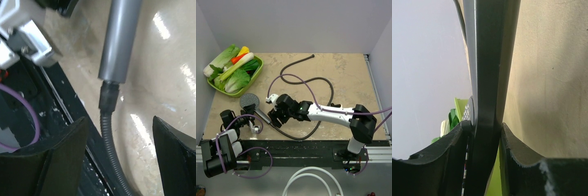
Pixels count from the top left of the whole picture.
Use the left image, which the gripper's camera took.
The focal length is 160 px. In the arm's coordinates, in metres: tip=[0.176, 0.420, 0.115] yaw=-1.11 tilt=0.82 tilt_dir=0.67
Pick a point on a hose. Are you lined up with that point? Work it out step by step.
Hose: pixel (110, 152)
Going straight down, the gripper lands at: (134, 107)
Gap right in the picture ≈ -0.023 m
Gap up in the picture ≈ -0.051 m
Picture right, in the arm's axes = (cos(yaw), sin(yaw)) = (cos(-1.11), sin(-1.11)) = (0.445, -0.896)
Picture up, in the arm's axes = (-sin(yaw), cos(yaw)) = (0.896, 0.445)
Move = gap right · picture right + gap up · picture up = -0.023 · (0.445, -0.896) + (-0.051) · (0.896, 0.445) = (-0.056, -0.002) m
New position = tip + move = (0.176, 0.420) + (-0.056, -0.002) = (0.120, 0.418) m
Distance to move = √((-0.056)² + (-0.002)²) = 0.056 m
Lined up (within 0.02 m)? 0.056 ≥ 0.02, so no
